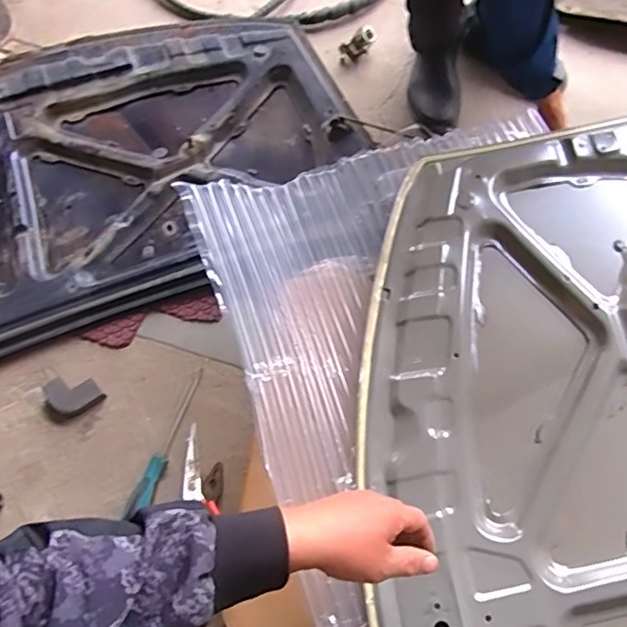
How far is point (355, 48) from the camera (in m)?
1.214
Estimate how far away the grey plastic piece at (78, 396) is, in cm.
87.8
